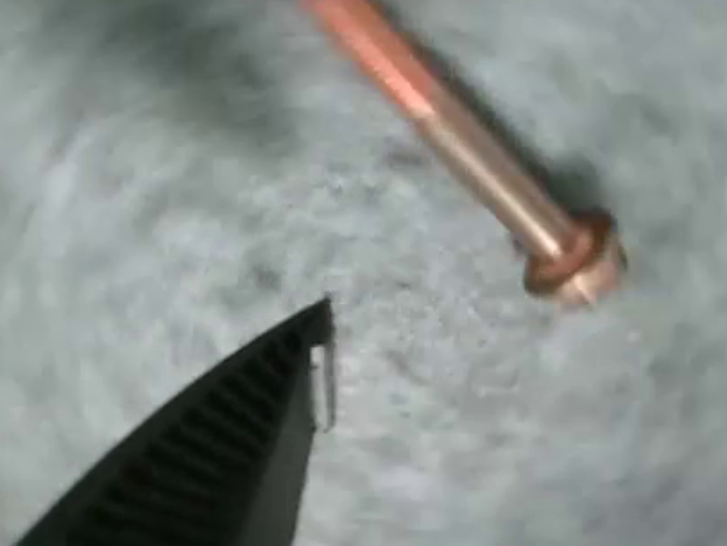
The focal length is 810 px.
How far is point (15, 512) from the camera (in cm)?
15.4
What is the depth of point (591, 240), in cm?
14.3
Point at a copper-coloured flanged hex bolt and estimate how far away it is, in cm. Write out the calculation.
Position in the image: (573, 267)
Endpoints: (327, 32), (607, 289)
Apparent size = sqrt((607 - 327)^2 + (289 - 32)^2) = 380 px
Physical size ≈ 6.7 cm
Distance = focal length * physical size / apparent size = 810 * 6.7 / 380 = 14.3 cm
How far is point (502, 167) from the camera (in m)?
0.143
